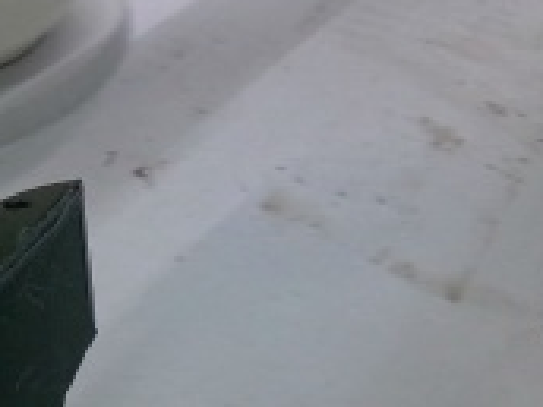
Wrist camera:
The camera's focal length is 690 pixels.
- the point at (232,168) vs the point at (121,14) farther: The point at (121,14).
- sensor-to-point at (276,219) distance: 24.0 centimeters.
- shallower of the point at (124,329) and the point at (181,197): The point at (124,329).
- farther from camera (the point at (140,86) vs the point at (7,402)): The point at (140,86).
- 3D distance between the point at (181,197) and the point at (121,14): 10.8 centimeters.
